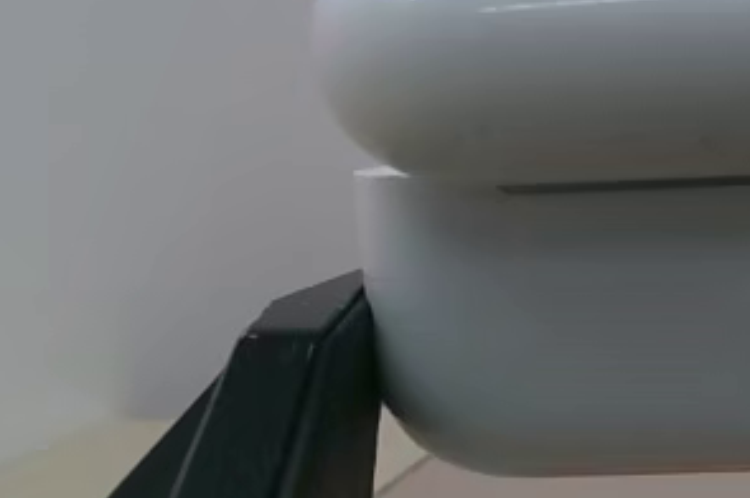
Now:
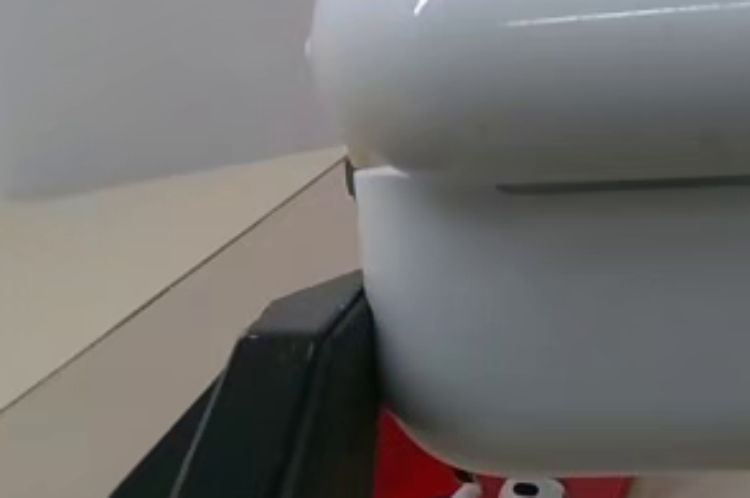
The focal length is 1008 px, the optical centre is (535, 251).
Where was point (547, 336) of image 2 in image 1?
moved
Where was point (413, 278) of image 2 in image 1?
moved
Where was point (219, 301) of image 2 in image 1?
out of view
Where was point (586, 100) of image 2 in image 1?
moved
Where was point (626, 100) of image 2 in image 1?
moved
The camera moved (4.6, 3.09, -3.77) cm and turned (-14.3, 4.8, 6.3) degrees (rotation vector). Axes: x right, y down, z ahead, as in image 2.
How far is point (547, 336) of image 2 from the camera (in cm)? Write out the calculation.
Match in image 1: it moved, so can't triangulate
Depth by eye ≈ 8.6 cm
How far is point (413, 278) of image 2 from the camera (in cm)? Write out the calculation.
Match in image 1: it moved, so can't triangulate
Depth by eye ≈ 8.6 cm
